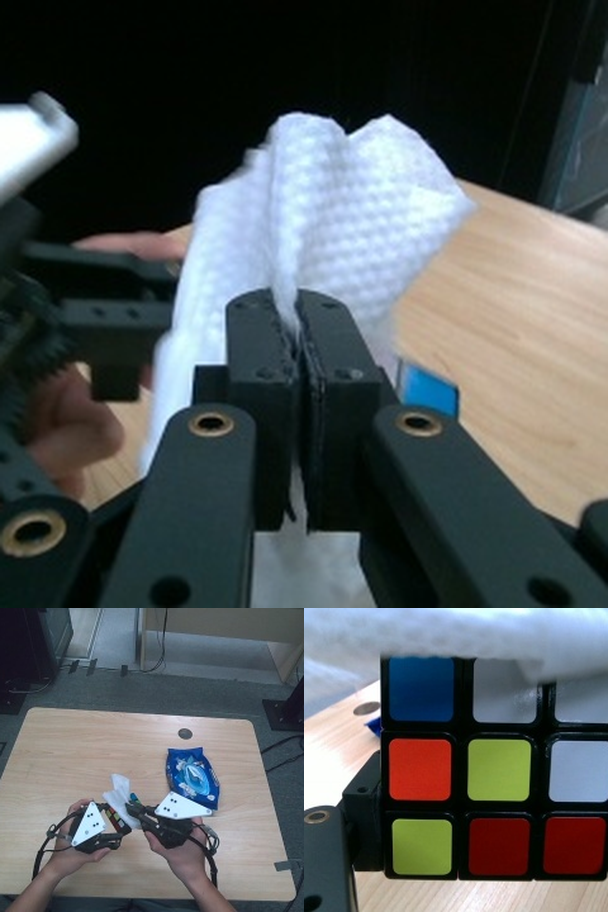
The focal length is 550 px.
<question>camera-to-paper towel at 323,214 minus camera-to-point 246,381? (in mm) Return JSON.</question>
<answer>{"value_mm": 32}</answer>
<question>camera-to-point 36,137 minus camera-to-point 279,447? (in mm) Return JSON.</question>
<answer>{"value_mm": 37}</answer>
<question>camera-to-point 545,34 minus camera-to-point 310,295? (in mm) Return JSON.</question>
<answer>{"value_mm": 1148}</answer>
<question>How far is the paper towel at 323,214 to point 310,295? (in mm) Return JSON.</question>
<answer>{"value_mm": 17}</answer>
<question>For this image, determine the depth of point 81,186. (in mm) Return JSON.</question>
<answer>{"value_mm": 922}</answer>
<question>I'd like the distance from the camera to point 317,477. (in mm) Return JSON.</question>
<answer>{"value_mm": 78}</answer>
